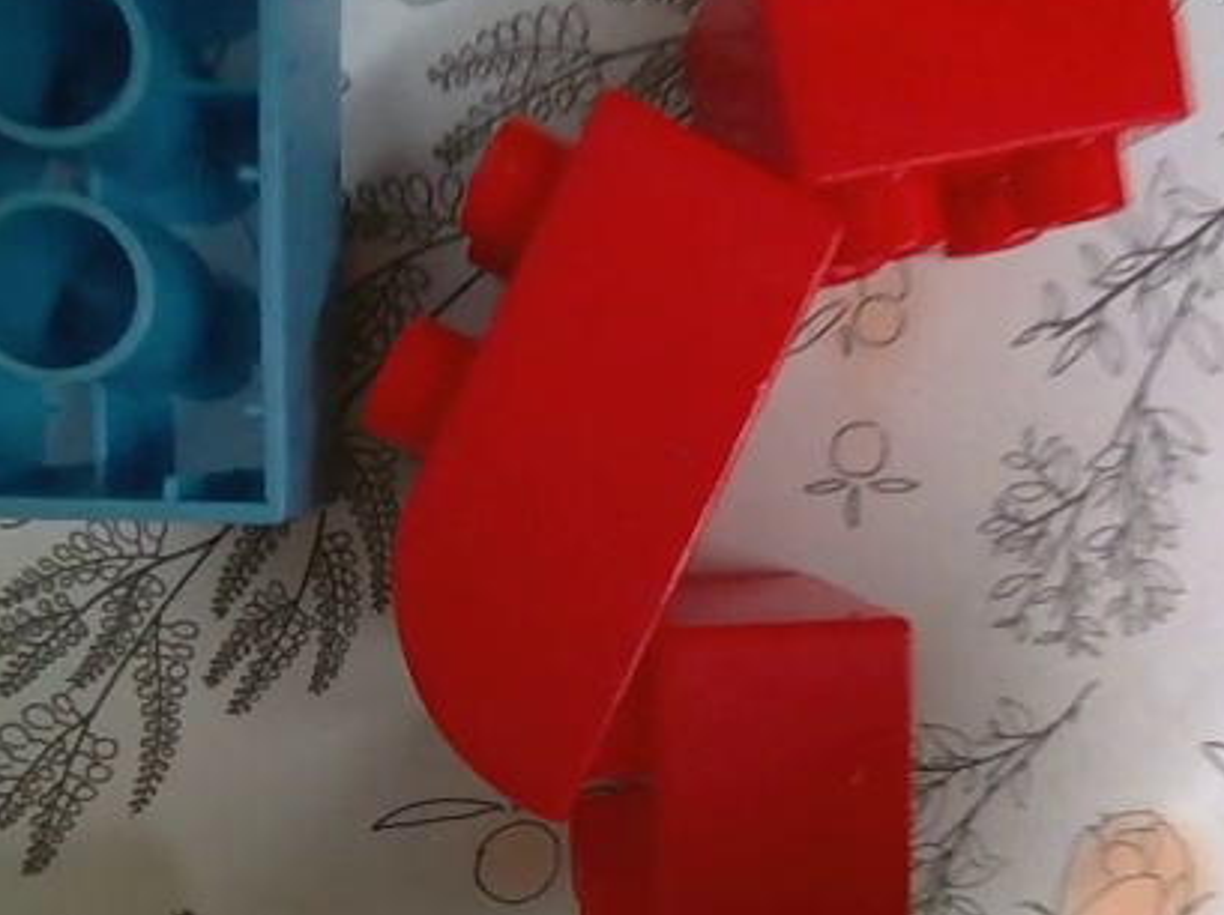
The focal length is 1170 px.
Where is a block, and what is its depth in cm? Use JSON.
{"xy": [662, 258], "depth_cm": 7.9}
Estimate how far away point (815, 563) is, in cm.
11.6
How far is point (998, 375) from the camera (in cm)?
11.9
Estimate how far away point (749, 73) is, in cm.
8.6
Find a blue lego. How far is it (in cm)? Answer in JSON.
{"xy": [73, 40], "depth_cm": 8.3}
